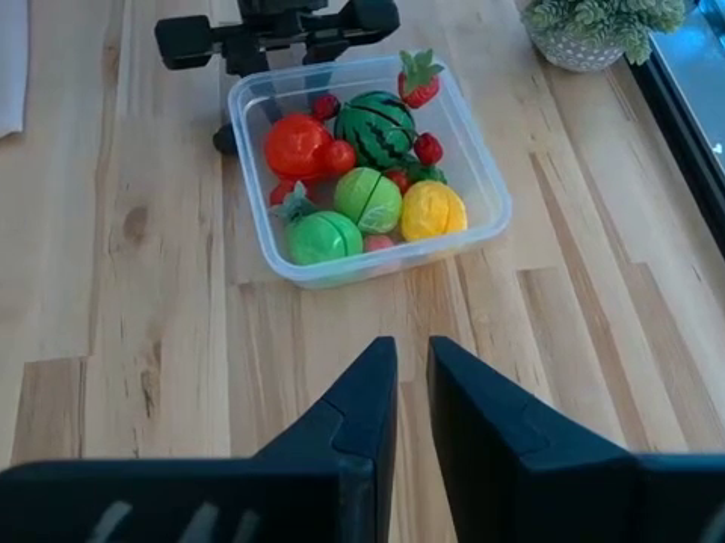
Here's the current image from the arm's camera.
What's the depth to the spot at pixel (707, 293) (cm)? Digits only.
41.1
Depth to the spot at pixel (278, 95), please. Measure in cm. Digits only.
39.3
In this image, is the spot at pixel (61, 127) over 19 centimeters away from the camera?
yes
At what distance from the camera does the spot at pixel (323, 86) appear (cm)? Digits only.
39.8
The spot at pixel (509, 311): more than 74 centimeters from the lens or not?
no
